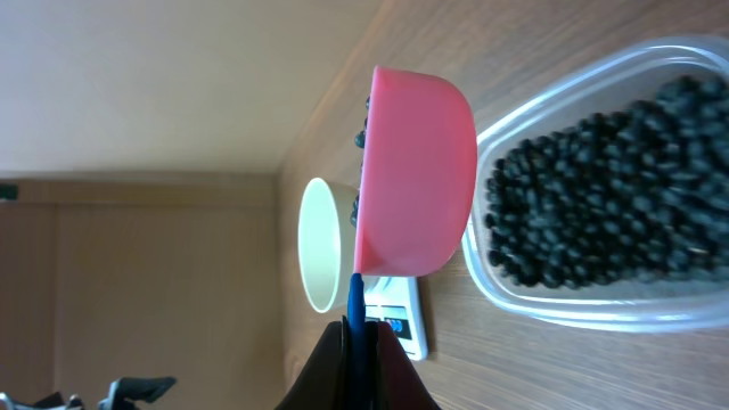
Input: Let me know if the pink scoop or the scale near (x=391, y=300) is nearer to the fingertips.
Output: pink scoop
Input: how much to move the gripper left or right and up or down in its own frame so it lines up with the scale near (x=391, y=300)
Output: right by 3.5 cm, then down by 22.4 cm
